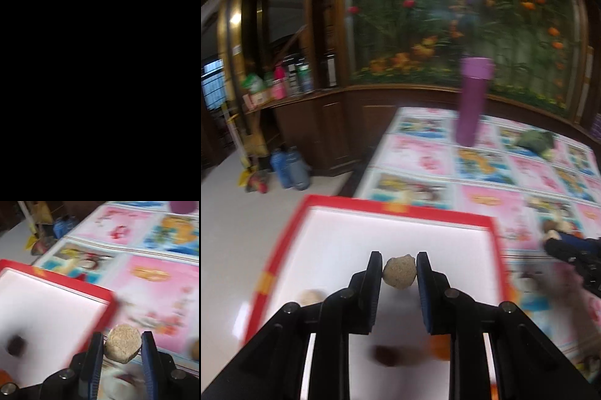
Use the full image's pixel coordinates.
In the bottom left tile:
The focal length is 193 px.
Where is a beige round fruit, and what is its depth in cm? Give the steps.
Position in the image: (123, 343)
Edge pixels: (117, 362), (128, 325)
Span in the image = sqrt((128 - 117)^2 + (362 - 325)^2) = 39 px
Actual span ≈ 2.5 cm
Depth = focal length * actual span / span in the image = 193 * 2.5 / 39 = 12.4 cm
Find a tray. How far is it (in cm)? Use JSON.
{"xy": [48, 279], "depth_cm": 27.3}
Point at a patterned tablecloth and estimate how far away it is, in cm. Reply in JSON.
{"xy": [186, 284], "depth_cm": 23.2}
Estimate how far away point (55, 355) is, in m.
0.20
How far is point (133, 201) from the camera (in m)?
0.44
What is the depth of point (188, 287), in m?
0.23
